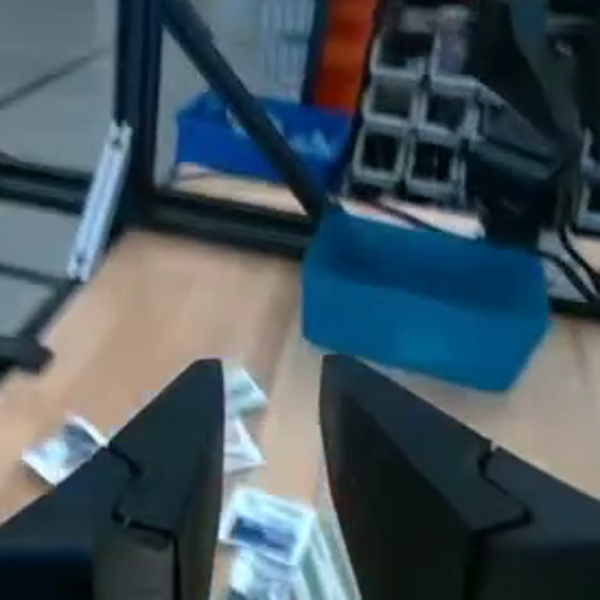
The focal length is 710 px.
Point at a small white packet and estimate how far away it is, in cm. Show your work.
Location: (53, 458)
Edges: (38, 472), (93, 426)
Span in pixels = sqrt((93 - 38)^2 + (472 - 426)^2) = 72 px
Real span: about 4.5 cm
Distance from the camera = focal length * real span / span in pixels = 710 * 4.5 / 72 = 44.4 cm
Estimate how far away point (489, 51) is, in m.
0.389
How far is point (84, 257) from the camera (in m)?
0.634
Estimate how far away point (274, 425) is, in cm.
48.7
